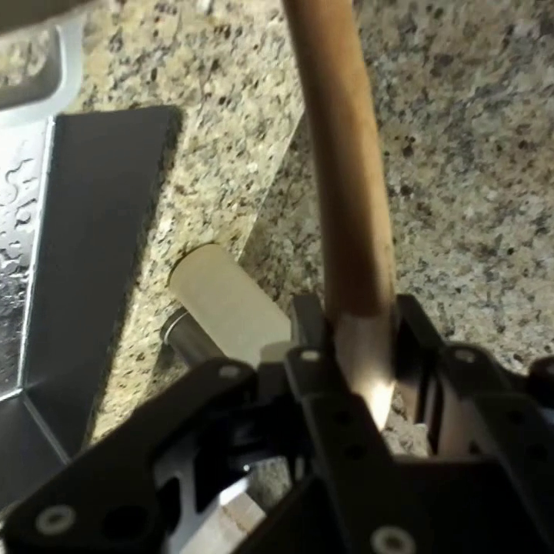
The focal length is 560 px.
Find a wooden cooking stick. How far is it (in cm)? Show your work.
Location: (357, 237)
Endpoints: (320, 215), (388, 206)
Size in the image = √((388 − 320)² + (215 − 206)²) = 69 px
Actual size ≈ 1.9 cm
Distance = focal length × actual size / size in the image = 560 × 1.9 / 69 = 15.4 cm
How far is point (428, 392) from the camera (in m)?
0.14
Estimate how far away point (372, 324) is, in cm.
15.4
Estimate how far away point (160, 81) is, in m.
0.34
